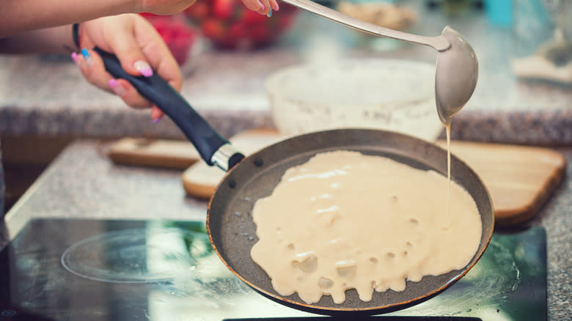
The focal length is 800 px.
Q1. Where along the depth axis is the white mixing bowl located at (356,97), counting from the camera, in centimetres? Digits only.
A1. 94.8

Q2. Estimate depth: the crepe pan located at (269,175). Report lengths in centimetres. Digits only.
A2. 81.5

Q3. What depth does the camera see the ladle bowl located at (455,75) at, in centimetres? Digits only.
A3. 68.7

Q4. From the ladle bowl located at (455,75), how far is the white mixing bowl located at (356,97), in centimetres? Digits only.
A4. 26.8

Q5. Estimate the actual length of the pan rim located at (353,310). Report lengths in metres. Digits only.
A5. 0.226

